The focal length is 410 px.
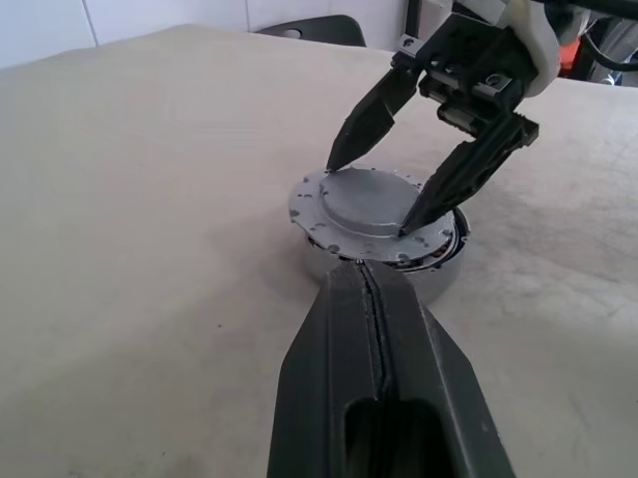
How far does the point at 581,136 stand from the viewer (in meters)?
0.380

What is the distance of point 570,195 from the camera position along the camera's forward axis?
0.297m

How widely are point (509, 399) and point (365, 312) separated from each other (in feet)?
0.431

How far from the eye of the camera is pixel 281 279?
22.5 centimetres

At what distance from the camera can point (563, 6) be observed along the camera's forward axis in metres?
0.176

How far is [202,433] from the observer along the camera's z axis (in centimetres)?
15.7

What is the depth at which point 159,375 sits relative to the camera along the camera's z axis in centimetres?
17.6

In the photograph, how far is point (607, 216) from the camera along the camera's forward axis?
276 mm

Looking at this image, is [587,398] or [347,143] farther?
[347,143]

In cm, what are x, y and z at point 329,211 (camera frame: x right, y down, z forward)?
(0.5, -1.5, 22.0)

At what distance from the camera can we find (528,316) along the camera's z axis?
20.4 centimetres

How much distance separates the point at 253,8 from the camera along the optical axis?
842 millimetres

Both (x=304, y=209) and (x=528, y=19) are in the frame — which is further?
(x=304, y=209)

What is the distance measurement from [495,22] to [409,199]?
0.308 ft

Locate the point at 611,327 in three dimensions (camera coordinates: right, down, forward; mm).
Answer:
(145, 44, 199)

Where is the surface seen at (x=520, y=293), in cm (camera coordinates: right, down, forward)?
(10.7, 2.9, 21.6)

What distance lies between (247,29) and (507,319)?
84.1 cm

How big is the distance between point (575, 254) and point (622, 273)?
1.02 inches

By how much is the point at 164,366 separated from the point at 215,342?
0.078ft

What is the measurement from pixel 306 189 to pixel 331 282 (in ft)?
0.535
